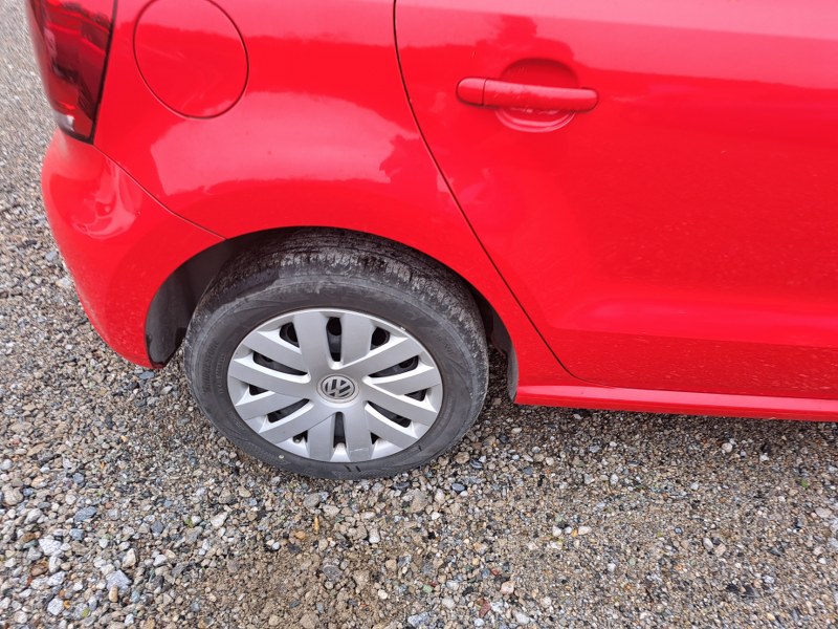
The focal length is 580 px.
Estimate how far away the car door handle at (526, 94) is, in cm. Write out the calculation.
Edge pixels: (456, 90), (597, 104)
Physical size ≈ 18.1 cm
Size in the image = √((597 − 456)² + (104 − 90)²) = 142 px
Distance from the camera = focal length × physical size ÷ size in the image = 580 × 18.1 ÷ 142 = 73.9 cm
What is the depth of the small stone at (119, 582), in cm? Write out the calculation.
Edge pixels: (106, 581), (130, 581)
Physical size ≈ 4.4 cm
Size in the image = 130 − 106 = 24 px
Distance from the camera = focal length × physical size ÷ size in the image = 580 × 4.4 ÷ 24 = 106.3 cm
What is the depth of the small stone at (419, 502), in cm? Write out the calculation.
Edge pixels: (417, 489), (417, 513)
Physical size ≈ 5.2 cm
Size in the image = 513 − 489 = 24 px
Distance from the camera = focal length × physical size ÷ size in the image = 580 × 5.2 ÷ 24 = 125.7 cm
